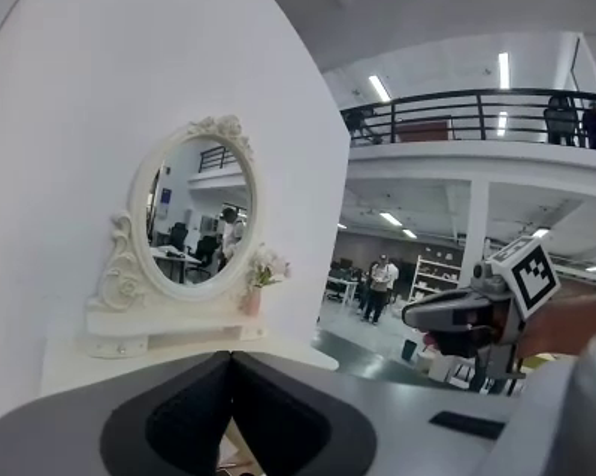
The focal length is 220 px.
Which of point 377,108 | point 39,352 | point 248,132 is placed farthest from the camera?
point 377,108

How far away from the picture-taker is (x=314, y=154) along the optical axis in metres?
1.303

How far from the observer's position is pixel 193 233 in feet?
2.473

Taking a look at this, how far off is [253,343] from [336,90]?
19.374 ft

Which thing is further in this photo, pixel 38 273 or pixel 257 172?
pixel 257 172

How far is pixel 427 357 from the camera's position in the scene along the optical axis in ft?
9.759

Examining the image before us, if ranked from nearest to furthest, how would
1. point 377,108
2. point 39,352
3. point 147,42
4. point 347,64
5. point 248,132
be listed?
point 39,352
point 147,42
point 248,132
point 377,108
point 347,64

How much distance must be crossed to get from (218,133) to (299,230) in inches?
26.23

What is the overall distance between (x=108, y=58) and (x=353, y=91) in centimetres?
564.7

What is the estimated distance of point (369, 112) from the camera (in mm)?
4005

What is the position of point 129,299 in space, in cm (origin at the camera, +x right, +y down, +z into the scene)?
(-51.5, 19.7, 55.8)

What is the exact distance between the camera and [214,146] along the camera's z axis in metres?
0.770

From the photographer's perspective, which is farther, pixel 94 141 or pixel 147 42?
pixel 147 42

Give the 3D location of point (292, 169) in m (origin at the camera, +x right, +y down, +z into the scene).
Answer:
(-0.022, -0.348, 1.137)

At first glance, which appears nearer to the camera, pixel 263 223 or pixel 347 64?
pixel 263 223

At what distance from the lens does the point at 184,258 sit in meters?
0.734

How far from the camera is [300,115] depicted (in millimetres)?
1169

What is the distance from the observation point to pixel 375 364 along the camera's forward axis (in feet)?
10.233

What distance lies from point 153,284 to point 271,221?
589mm

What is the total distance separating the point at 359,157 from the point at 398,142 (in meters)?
0.679

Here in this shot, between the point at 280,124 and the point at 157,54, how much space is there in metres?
0.619

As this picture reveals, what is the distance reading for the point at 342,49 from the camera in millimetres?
4216

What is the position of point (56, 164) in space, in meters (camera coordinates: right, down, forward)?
(-0.633, -0.214, 0.370)
